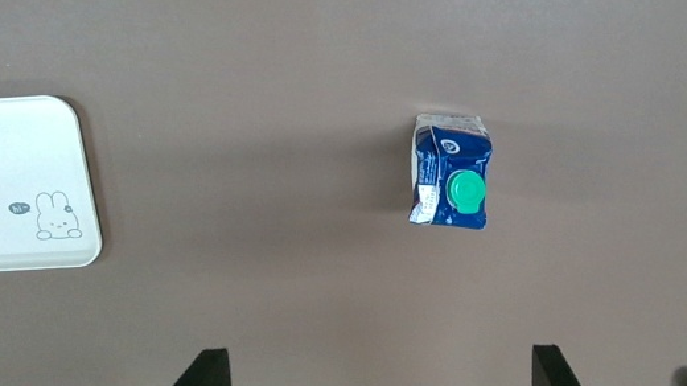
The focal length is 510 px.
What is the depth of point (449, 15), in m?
0.59
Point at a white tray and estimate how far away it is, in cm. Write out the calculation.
Position in the image: (44, 220)
Edge pixels: (45, 97), (45, 267)
Span in pixels = 267 − 97 = 170 px
Real span ≈ 22.1 cm
Depth = focal length × real span ÷ span in pixels = 510 × 22.1 ÷ 170 = 66.3 cm
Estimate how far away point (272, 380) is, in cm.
69.6
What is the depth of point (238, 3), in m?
0.59
